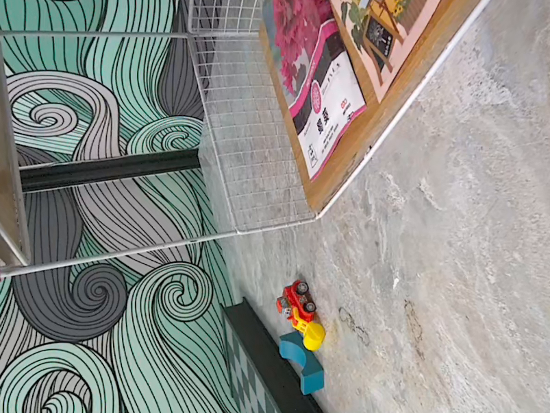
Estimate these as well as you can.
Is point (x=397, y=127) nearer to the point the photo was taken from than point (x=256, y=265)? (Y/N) Y.
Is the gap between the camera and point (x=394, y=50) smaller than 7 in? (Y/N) N.
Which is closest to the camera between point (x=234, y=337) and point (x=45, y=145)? Point (x=234, y=337).
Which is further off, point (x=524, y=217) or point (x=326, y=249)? Point (x=326, y=249).
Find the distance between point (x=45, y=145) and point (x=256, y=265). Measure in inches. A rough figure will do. 18 in.
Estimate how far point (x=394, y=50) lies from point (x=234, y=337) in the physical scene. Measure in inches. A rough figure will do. 21 in.
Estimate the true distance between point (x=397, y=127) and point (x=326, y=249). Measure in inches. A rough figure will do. 6 in.
